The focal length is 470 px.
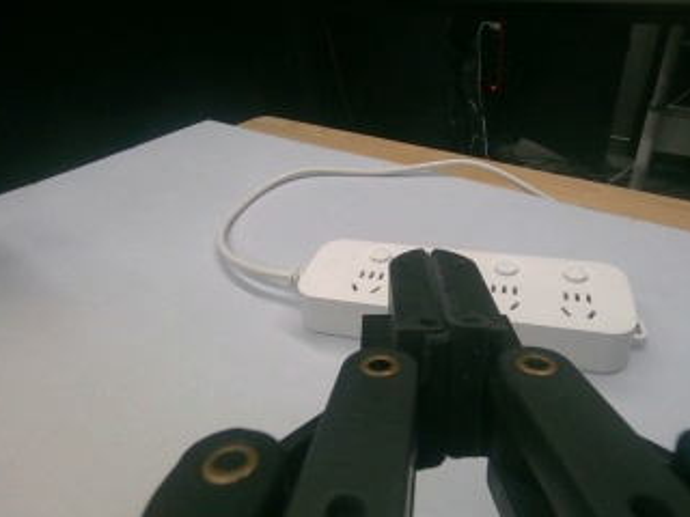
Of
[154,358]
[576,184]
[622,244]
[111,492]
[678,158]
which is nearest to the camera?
[111,492]

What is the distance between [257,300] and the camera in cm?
34.5

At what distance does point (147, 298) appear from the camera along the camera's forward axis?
14.16 inches

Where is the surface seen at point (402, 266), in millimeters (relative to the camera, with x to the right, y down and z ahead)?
(12, 2, 99)

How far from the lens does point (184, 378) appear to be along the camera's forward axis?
0.939 ft

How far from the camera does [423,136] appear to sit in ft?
5.748

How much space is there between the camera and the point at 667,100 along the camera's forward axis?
4.588 ft

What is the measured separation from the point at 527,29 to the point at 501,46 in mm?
128

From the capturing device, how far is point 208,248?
412 millimetres

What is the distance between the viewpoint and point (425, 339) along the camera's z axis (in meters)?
0.075

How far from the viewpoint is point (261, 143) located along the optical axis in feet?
2.052

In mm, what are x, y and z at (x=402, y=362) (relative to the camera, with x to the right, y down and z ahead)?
(9, 16, 71)

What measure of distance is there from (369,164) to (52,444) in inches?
15.11

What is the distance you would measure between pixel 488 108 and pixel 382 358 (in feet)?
7.210

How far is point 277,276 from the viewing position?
338 mm

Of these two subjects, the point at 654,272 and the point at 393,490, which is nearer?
the point at 393,490

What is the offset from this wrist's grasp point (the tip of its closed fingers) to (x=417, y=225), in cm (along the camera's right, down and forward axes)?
(4.8, -3.6, 29.9)

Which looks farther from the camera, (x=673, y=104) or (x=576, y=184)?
(x=673, y=104)

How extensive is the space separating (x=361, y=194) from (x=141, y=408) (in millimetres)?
280

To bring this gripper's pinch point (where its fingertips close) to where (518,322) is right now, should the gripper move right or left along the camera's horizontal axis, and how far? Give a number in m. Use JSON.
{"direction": "right", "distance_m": 0.080}

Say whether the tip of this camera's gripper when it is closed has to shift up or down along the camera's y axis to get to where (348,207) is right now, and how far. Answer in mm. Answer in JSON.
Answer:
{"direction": "up", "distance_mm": 55}

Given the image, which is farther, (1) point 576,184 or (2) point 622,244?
(1) point 576,184

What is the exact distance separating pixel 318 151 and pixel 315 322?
0.324 m

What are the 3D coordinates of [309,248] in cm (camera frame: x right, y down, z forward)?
(-2.9, -0.8, 39.5)

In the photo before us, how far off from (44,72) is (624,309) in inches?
33.17

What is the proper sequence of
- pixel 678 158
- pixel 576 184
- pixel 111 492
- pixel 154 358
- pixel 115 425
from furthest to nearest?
pixel 678 158
pixel 576 184
pixel 154 358
pixel 115 425
pixel 111 492

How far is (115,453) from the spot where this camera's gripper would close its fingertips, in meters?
0.210
